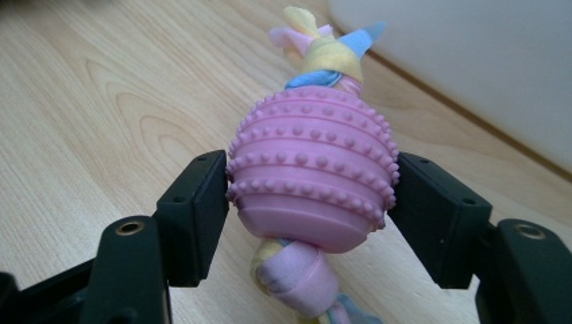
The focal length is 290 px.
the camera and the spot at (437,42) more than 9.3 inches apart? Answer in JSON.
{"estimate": false}
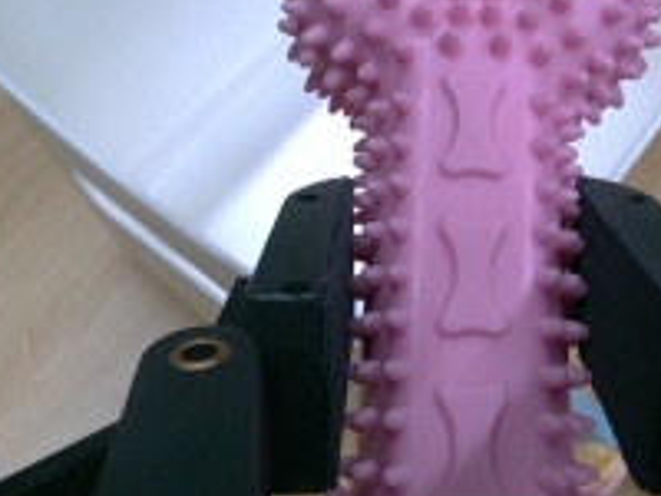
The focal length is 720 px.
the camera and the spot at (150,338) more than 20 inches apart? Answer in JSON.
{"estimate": false}
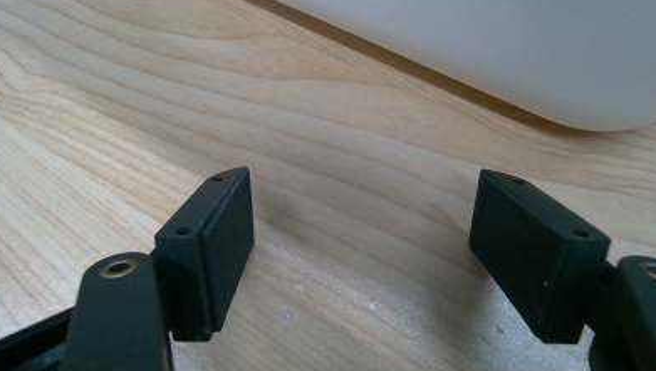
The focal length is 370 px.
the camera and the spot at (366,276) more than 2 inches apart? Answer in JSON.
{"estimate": true}
